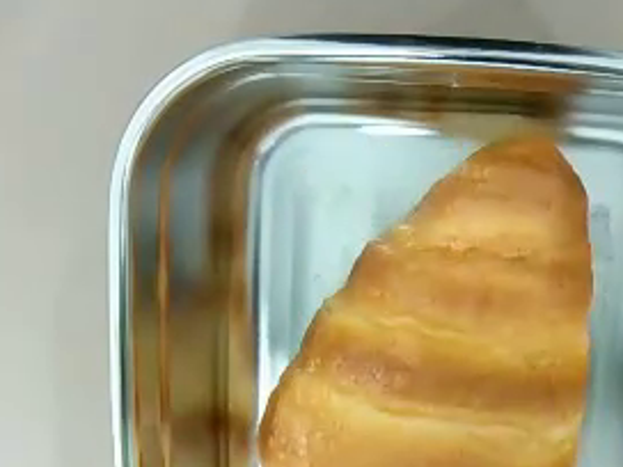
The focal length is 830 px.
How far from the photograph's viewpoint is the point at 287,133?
0.196 metres

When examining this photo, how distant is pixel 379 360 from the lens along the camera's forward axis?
0.542 ft

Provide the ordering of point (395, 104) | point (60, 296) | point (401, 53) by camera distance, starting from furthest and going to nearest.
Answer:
1. point (60, 296)
2. point (395, 104)
3. point (401, 53)

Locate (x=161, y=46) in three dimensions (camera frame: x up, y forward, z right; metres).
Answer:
(0.046, 0.202, -0.038)

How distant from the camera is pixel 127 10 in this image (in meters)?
0.202

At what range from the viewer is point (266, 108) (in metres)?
0.185

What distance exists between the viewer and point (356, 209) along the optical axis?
0.640 feet

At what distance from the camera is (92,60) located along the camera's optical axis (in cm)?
20.6

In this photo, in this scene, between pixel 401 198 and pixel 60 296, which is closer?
pixel 401 198

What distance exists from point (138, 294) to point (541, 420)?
3.30 inches

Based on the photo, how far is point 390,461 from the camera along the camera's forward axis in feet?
0.524

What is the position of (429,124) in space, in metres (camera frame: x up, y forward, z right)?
(0.025, 0.188, 0.027)

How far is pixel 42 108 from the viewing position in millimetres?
211

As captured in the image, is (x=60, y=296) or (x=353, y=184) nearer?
(x=353, y=184)

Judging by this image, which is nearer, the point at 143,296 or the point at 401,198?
the point at 143,296

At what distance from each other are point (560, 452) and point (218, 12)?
0.128m

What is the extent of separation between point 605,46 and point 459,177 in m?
0.049

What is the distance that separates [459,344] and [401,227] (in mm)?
28

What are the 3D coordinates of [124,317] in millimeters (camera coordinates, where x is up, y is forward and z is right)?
(-16, 158, -36)

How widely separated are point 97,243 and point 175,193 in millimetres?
54

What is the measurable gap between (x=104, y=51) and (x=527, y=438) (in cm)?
13.8

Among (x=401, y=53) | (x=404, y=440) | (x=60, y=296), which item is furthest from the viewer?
(x=60, y=296)

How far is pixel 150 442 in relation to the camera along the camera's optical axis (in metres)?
0.169
